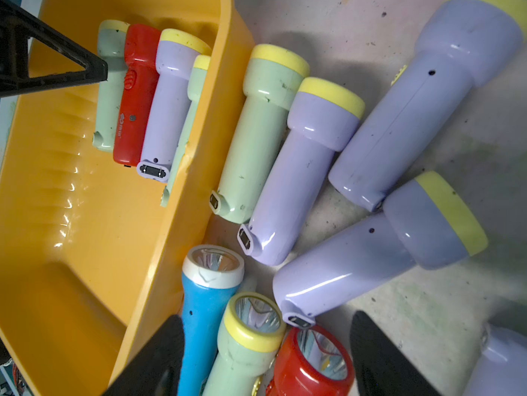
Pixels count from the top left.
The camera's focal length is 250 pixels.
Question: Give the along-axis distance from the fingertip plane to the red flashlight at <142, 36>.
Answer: About 19.4 cm

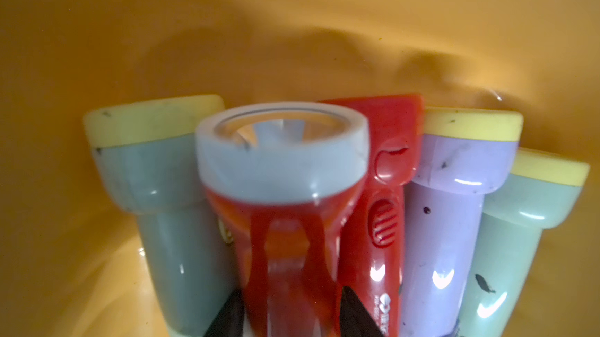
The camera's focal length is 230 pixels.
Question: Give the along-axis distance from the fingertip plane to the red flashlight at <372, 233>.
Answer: About 0.6 cm

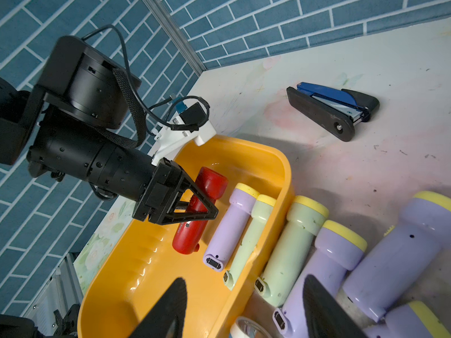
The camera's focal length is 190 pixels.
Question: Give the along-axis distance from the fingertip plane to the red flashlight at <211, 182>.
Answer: About 17.6 cm

